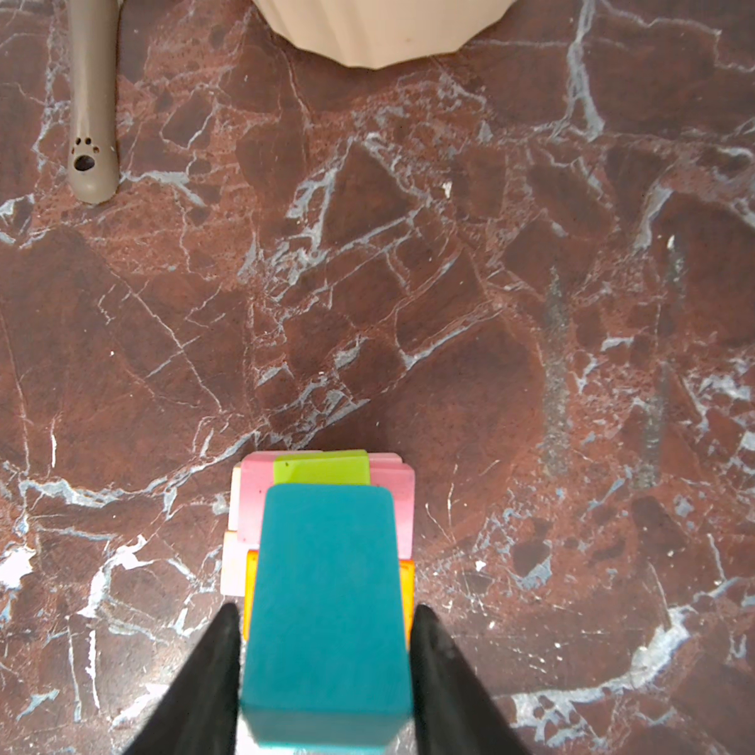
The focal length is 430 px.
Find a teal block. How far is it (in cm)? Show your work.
Pixel: (325, 664)
Opposite edges: (253, 614), (402, 619)
Size in the image = sqrt((402 - 253)^2 + (619 - 614)^2) = 149 px
Actual size: about 2.9 cm
Distance from the camera = focal length * actual size / size in the image = 430 * 2.9 / 149 = 8.4 cm
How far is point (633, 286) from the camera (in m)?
0.191
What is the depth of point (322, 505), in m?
0.098
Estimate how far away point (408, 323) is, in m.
0.192
